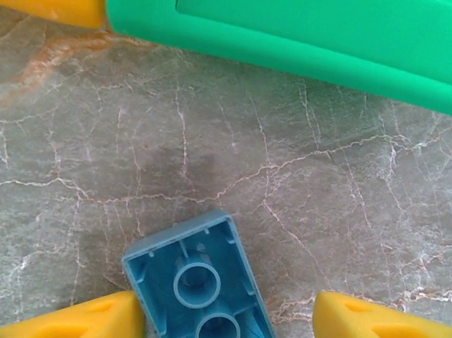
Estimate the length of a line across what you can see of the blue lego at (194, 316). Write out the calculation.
Physical size ≈ 3.1 cm
Opposite edges: (155, 331), (259, 293)
Apparent size = √((259 - 155)² + (331 - 293)²) = 111 px
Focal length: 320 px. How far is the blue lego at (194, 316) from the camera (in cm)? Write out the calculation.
Depth = focal length × physical size / apparent size = 320 × 3.1 / 111 = 8.9 cm
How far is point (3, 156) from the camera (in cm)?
9.8
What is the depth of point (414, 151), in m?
0.122
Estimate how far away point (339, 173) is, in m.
0.117
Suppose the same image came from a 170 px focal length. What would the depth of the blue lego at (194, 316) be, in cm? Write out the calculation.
Depth = focal length × physical size / apparent size = 170 × 3.1 / 111 = 4.7 cm
